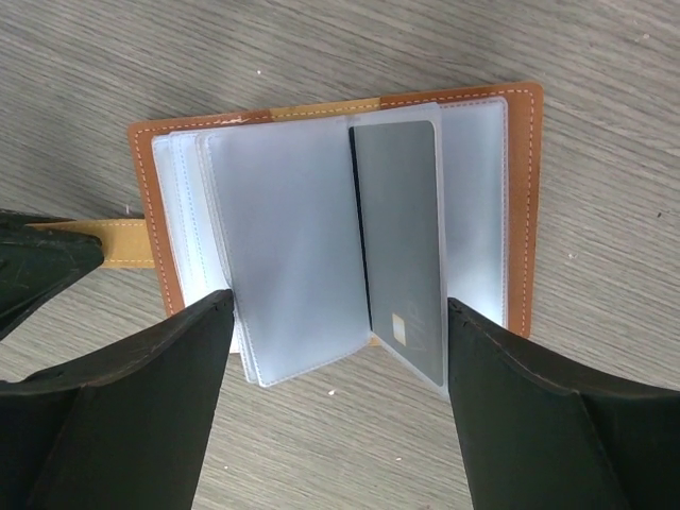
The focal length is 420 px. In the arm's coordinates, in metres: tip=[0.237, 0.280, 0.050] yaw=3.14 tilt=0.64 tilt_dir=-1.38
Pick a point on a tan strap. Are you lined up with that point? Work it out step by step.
Tan strap: pixel (125, 247)
Going straight down, the gripper lands at: (340, 289)
Offset right in the picture ~ -0.092 m
Offset up in the picture ~ 0.013 m
Picture right, in the arm's axes = (cos(yaw), sin(yaw)) = (cos(3.14), sin(3.14)) = (-1.000, 0.002)
Picture up, in the arm's axes = (-sin(yaw), cos(yaw)) = (-0.002, -1.000)
Move = offset right * picture right + offset up * picture up = -0.092 * (-1.000, 0.002) + 0.013 * (-0.002, -1.000) = (0.092, -0.013) m
Goal = tip + move = (0.237, 0.280) + (0.092, -0.013) = (0.329, 0.267) m
Length of the move = sqrt(0.092**2 + (-0.013)**2) = 0.093 m
Lined up (within 0.02 m)? 0.093 >= 0.02, so no
